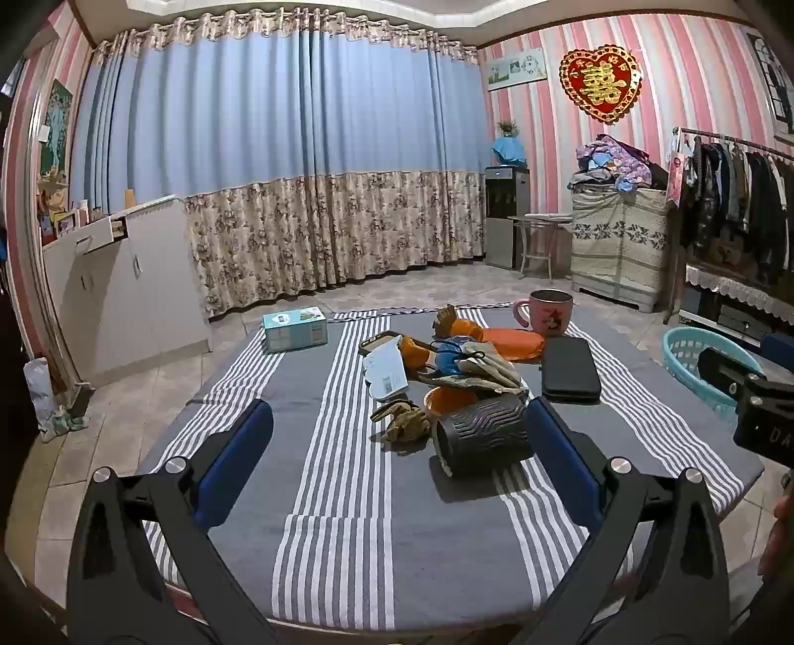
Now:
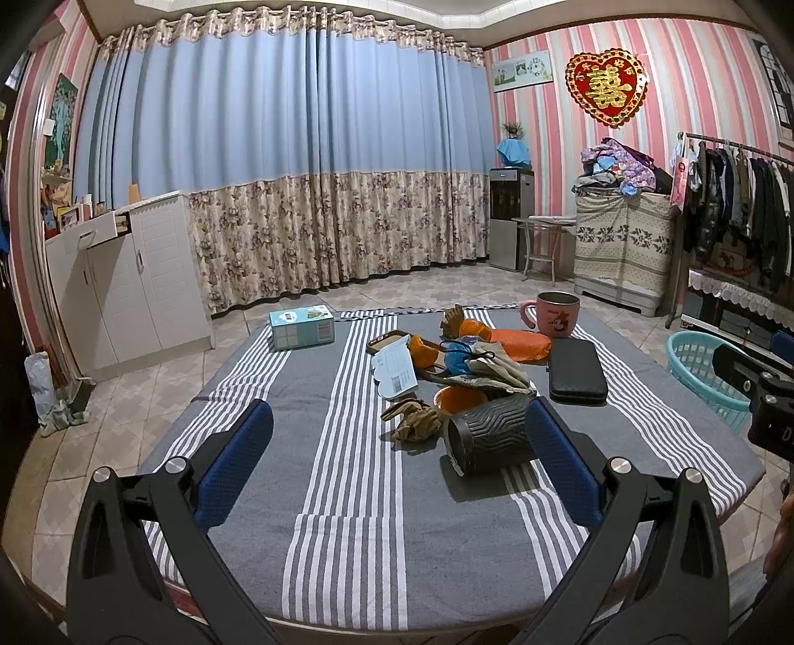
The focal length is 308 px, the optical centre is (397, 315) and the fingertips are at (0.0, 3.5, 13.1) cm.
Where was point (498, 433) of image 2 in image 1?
[486, 434]
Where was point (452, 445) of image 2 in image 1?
[441, 446]
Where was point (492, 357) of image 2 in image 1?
[482, 357]
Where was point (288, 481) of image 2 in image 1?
[280, 482]
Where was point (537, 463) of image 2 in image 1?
[528, 463]
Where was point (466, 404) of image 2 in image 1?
[456, 404]
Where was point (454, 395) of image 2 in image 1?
[444, 396]
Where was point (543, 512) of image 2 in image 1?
[532, 513]
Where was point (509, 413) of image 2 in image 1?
[498, 413]
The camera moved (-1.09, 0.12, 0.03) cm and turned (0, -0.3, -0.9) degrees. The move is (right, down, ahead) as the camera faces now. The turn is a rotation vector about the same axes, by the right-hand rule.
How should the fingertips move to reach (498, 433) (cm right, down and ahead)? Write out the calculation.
In image 1: (486, 434)
Lens distortion: too large to triangulate
Estimated depth ≈ 22.3 cm
Right of the camera ≈ 8.0 cm
Down from the camera ≈ 9.4 cm
Offset = (right, down, depth) − fingertips = (8.0, 9.4, 22.3) − (0.0, 3.5, 13.1) = (8.0, 5.9, 9.2) cm
Would closing now pinch that exact spot? no
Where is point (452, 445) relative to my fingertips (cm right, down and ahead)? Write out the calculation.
In image 1: (441, 446)
Lens distortion: too large to triangulate
Estimated depth ≈ 24.8 cm
Right of the camera ≈ 4.8 cm
Down from the camera ≈ 11.3 cm
Offset = (right, down, depth) − fingertips = (4.8, 11.3, 24.8) − (0.0, 3.5, 13.1) = (4.8, 7.8, 11.7) cm
Would closing now pinch that exact spot? no
